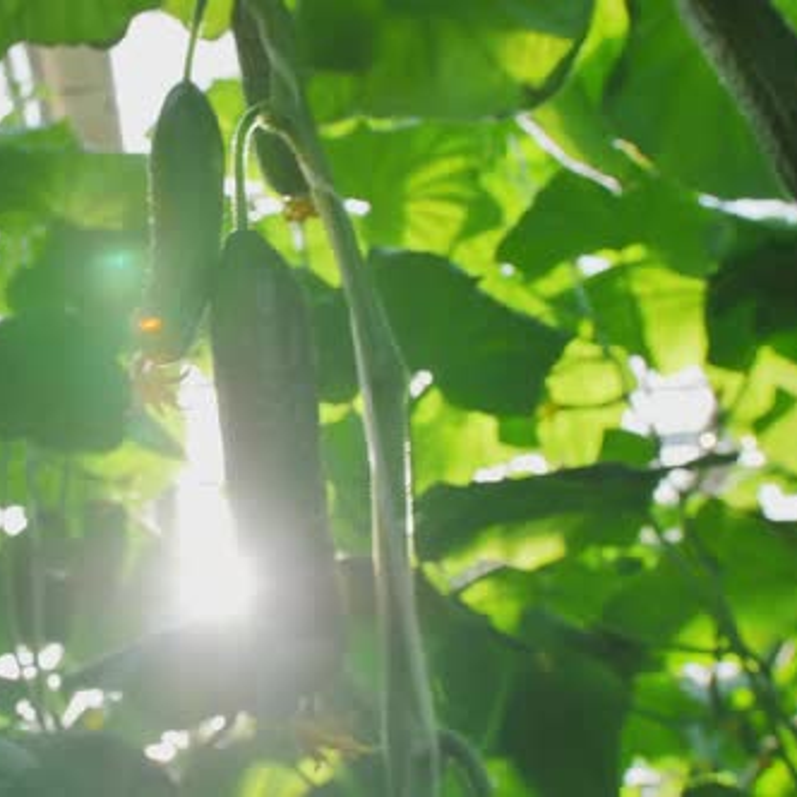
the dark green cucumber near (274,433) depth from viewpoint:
61.3 centimetres
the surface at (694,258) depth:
116.2 centimetres
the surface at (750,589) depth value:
120.2 centimetres
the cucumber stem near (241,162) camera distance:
64.0 centimetres
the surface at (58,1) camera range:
76.9 centimetres
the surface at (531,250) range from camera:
113.3 centimetres
